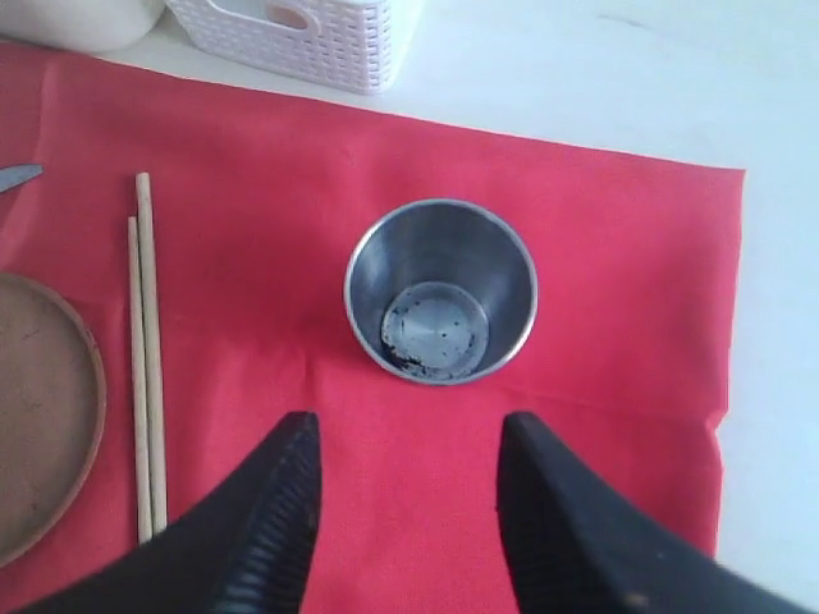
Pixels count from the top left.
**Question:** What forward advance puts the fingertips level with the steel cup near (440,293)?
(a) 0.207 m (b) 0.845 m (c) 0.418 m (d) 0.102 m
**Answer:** a

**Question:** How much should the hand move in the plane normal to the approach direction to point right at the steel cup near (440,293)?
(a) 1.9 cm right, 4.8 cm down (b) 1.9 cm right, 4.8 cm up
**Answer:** a

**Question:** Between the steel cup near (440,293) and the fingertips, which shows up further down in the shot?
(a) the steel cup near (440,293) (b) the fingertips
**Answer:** b

